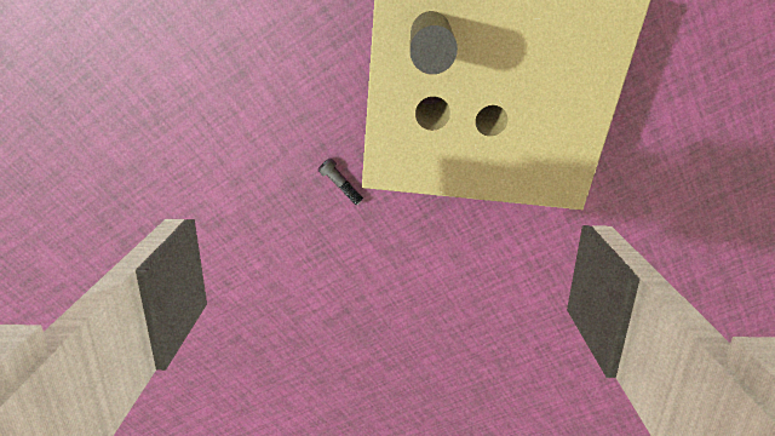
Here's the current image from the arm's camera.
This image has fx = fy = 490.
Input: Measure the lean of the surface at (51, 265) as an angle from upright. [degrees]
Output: 90 deg
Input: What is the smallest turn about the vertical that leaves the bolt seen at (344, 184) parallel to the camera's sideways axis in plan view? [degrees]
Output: 51 deg
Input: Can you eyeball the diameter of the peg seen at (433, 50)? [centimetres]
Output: 1.2 centimeters
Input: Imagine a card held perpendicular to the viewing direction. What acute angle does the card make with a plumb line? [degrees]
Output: 60 deg
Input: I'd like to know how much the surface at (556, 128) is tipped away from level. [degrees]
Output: 0 deg
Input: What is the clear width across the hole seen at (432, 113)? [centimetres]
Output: 1.2 centimeters
